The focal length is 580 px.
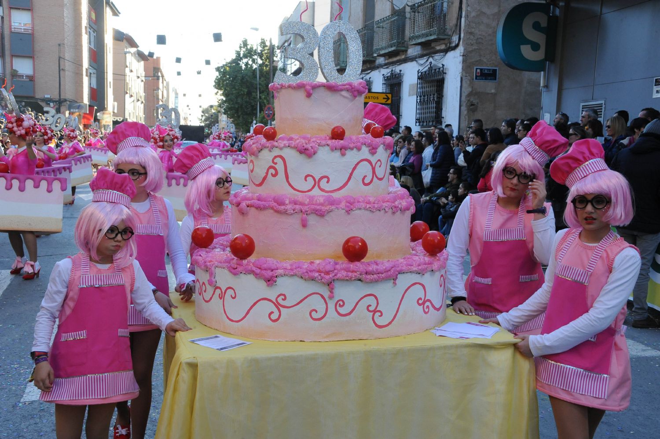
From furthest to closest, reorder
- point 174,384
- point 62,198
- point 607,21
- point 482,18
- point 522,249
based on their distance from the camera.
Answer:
point 482,18 > point 607,21 > point 62,198 > point 522,249 > point 174,384

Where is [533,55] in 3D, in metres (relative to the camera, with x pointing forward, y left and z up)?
(12.83, -4.52, 3.64)

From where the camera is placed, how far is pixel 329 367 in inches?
111

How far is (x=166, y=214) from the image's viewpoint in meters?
3.77

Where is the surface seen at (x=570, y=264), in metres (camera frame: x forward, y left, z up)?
(2.85, -1.19, -0.22)

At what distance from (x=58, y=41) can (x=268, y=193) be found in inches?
1906

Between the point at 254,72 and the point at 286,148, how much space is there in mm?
45337

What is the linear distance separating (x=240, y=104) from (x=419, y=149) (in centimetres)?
3660

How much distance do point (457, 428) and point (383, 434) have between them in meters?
0.40

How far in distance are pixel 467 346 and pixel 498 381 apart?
0.26 metres

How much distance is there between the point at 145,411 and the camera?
346cm

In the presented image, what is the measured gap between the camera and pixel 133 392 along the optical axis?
9.77 feet

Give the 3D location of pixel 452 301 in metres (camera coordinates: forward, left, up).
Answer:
(3.70, -0.78, -0.52)

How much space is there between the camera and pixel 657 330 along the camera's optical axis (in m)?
6.40

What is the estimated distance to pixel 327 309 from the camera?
2.95 metres

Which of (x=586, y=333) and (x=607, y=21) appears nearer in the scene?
(x=586, y=333)

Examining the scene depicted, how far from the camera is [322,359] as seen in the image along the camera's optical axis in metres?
2.81

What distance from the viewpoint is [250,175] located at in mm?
3492

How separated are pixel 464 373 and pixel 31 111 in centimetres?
1442

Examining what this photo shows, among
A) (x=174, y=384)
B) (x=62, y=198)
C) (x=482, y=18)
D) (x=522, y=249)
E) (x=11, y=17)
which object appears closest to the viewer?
(x=174, y=384)

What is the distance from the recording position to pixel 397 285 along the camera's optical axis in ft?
10.1

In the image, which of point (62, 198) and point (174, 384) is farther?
point (62, 198)

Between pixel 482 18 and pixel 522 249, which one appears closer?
pixel 522 249
